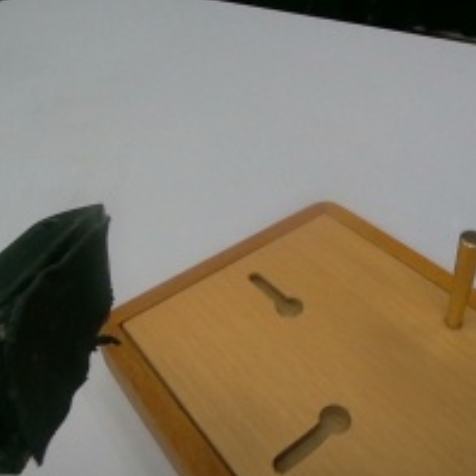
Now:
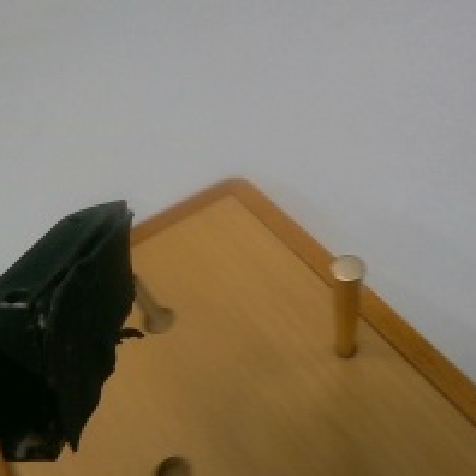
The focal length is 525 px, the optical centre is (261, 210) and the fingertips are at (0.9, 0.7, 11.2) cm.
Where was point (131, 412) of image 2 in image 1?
[284, 374]
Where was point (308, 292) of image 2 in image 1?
[410, 282]
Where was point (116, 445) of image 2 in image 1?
[280, 398]
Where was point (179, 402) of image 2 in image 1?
[324, 366]
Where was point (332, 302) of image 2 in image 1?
[434, 288]
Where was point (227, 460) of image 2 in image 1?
[377, 405]
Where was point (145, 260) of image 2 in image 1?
[265, 264]
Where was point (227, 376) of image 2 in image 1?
[359, 345]
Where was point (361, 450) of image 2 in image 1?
out of view
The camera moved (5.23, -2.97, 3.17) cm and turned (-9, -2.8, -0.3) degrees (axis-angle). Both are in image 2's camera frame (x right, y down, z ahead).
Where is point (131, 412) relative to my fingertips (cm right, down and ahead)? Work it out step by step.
Match in image 1: (284, 374)
Lens distortion: small
Without the rotation = (284, 374) rotated by (9, 2.8, 0.3) degrees = (308, 288)
Disparity in x = 308 - 131 = 177 px
Pixels from centre = 308 - 261 = 47 px
Depth = (focal length · move right - pixels from centre · move ahead) / disparity = (525 · 5.23 - 47 · 3.17) / 177 = (2745.75 - 148.99) / 177 = 2596.76 / 177 = 14.7 cm
Right of the camera = (x - centre x) · depth / focal length = (131 - 261) · 14.7 / 525 = -3.6 cm
Down from the camera = (y - centre y) · depth / focal length = (412 - 210) · 14.7 / 525 = 5.7 cm
Offset = (right, down, depth) - fingertips = (-3.6, 5.7, 14.7) - (0.9, 0.7, 11.2) = (-4.5, 5.0, 3.5) cm
Would the fingertips close on that exact spot? no
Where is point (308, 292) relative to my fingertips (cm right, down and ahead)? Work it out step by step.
Match in image 1: (410, 282)
Lens distortion: small
Without the rotation = (410, 282) rotated by (9, 2.8, 0.3) degrees = (436, 200)
Disparity in x = 436 - 308 = 128 px
Pixels from centre = 436 - 261 = 175 px
Depth = (focal length · move right - pixels from centre · move ahead) / disparity = (525 · 5.23 - 175 · 3.17) / 128 = (2745.75 - 554.75) / 128 = 2191 / 128 = 17.1 cm
Right of the camera = (x - centre x) · depth / focal length = (308 - 261) · 17.1 / 525 = 1.5 cm
Down from the camera = (y - centre y) · depth / focal length = (292 - 210) · 17.1 / 525 = 2.7 cm
Offset = (right, down, depth) - fingertips = (1.5, 2.7, 17.1) - (0.9, 0.7, 11.2) = (0.6, 2.0, 5.9) cm
Would the fingertips close on that exact spot? no
